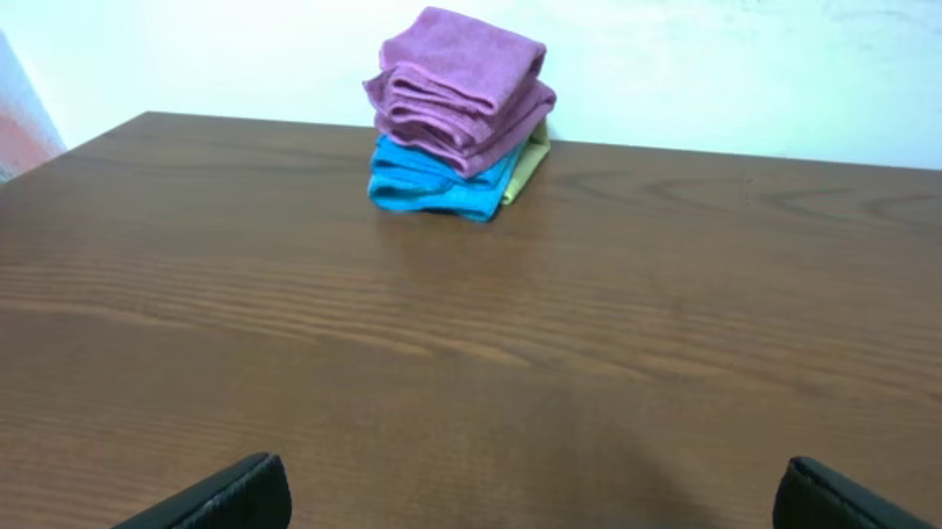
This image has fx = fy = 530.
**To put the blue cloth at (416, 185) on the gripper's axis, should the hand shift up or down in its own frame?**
Move down.

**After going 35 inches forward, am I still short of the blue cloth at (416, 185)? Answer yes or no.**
No

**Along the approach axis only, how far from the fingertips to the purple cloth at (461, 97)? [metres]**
Around 0.358 metres forward.

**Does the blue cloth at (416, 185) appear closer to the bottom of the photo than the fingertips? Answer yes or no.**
No.

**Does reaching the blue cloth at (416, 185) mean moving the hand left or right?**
Easy: left.

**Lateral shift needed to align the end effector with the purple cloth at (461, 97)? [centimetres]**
Just about 5.1 centimetres to the left.

